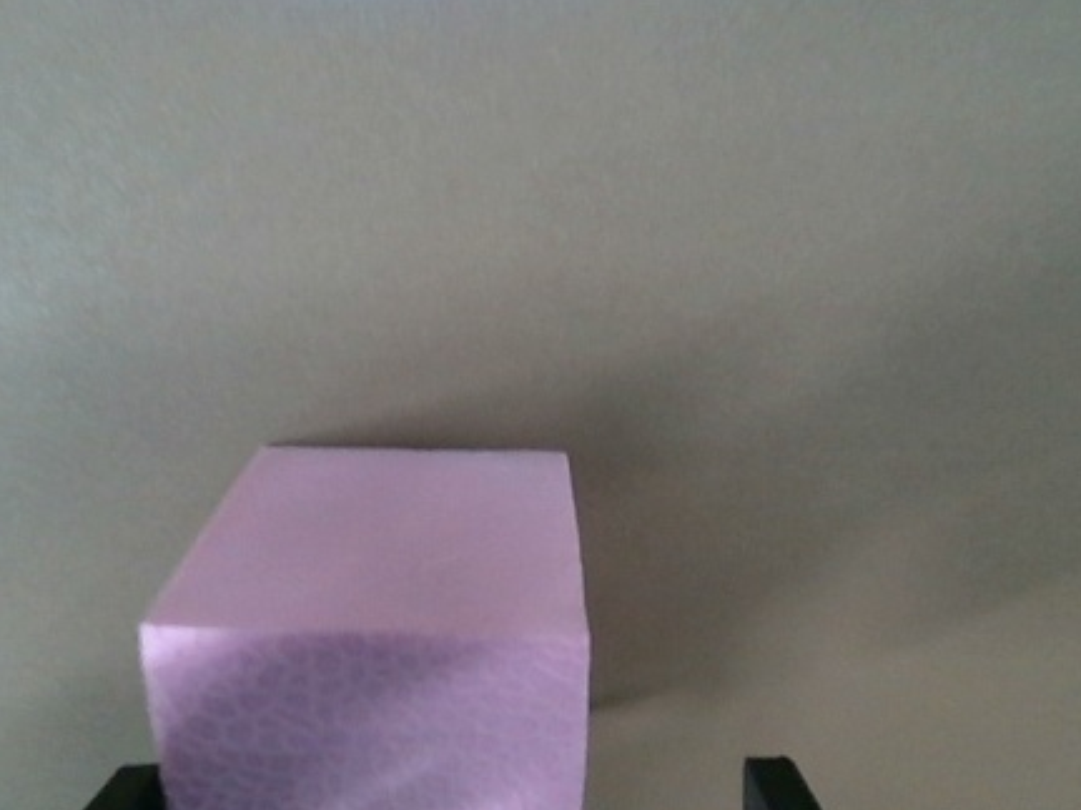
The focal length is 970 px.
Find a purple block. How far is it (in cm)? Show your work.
Pixel: (364, 653)
Edge pixels: (147, 704), (586, 711)
Size in pixels = √((586 - 147)² + (711 - 704)²) = 439 px
Actual size ≈ 5.8 cm
Depth = focal length · actual size / size in pixels = 970 · 5.8 / 439 = 12.8 cm
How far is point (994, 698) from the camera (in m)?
0.196
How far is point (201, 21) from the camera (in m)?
0.157
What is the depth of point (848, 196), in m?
0.164
